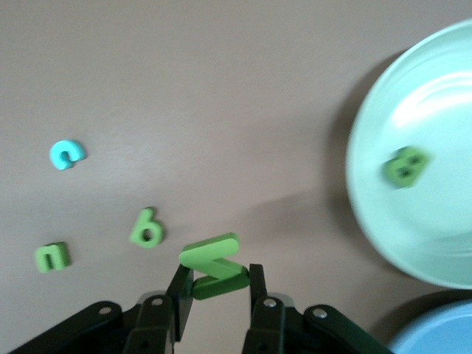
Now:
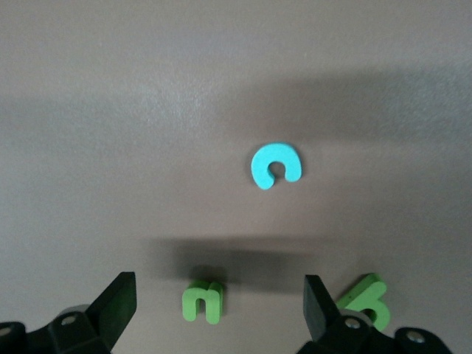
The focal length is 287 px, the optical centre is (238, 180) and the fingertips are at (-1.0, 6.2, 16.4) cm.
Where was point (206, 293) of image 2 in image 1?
[49, 248]
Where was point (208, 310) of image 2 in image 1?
[54, 260]
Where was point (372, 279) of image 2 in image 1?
[144, 209]
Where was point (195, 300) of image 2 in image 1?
[43, 255]
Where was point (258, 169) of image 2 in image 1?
[54, 158]
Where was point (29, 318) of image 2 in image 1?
out of view
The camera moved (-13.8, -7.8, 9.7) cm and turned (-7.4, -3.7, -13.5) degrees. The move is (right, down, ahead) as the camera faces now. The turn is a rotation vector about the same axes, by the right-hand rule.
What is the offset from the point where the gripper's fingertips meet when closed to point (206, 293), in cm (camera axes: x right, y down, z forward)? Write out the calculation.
In image 1: (49, 248)
Lens distortion: small
With the camera's turn undone = (49, 248) rotated by (7.4, 3.7, 13.5) degrees = (71, 167)
Parallax in x = 71 − 206 = -135 px
Pixels from centre = 71 − 238 = -167 px
Depth = (focal length × move right − pixels from centre × move ahead) ÷ parallax = (287 × (-13.8) − (-167) × 9.7) ÷ (-135) = (-3960.6 − (-1619.9)) ÷ (-135) = -2340.7 ÷ (-135) = 17.3 cm
Right of the camera = (x − centre x) × depth ÷ focal length = (206 − 238) × 17.3 ÷ 287 = -1.9 cm
Down from the camera = (y − centre y) × depth ÷ focal length = (293 − 180) × 17.3 ÷ 287 = 6.8 cm
Offset = (right, down, depth) − fingertips = (-1.9, 6.8, 17.3) − (-1.0, 6.2, 16.4) = (-0.9, 0.6, 0.9) cm
Between the fingers? maybe
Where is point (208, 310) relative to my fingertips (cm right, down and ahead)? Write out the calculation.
In image 1: (54, 260)
Lens distortion: small
With the camera's turn undone = (54, 260) rotated by (7.4, 3.7, 13.5) degrees = (73, 179)
Parallax in x = 73 − 208 = -135 px
Pixels from centre = 73 − 238 = -165 px
Depth = (focal length × move right − pixels from centre × move ahead) ÷ parallax = (287 × (-13.8) − (-165) × 9.7) ÷ (-135) = (-3960.6 − (-1600.5)) ÷ (-135) = -2360.1 ÷ (-135) = 17.5 cm
Right of the camera = (x − centre x) × depth ÷ focal length = (208 − 238) × 17.5 ÷ 287 = -1.8 cm
Down from the camera = (y − centre y) × depth ÷ focal length = (310 − 180) × 17.5 ÷ 287 = 7.9 cm
Offset = (right, down, depth) − fingertips = (-1.8, 7.9, 17.5) − (-1.0, 6.2, 16.4) = (-0.8, 1.7, 1.1) cm
Between the fingers? no
